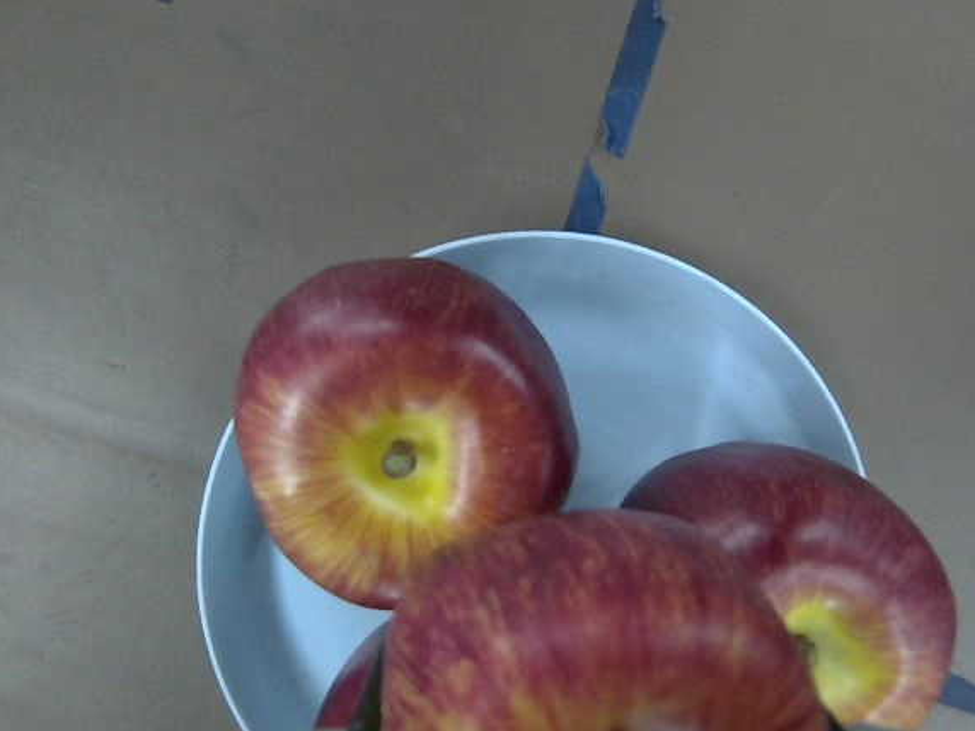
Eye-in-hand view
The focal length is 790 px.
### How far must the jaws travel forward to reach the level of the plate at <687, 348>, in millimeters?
64 mm

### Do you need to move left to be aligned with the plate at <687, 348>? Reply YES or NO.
NO

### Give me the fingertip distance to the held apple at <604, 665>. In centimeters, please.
5.8 cm

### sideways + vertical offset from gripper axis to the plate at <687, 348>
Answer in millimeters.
right by 34 mm; up by 64 mm

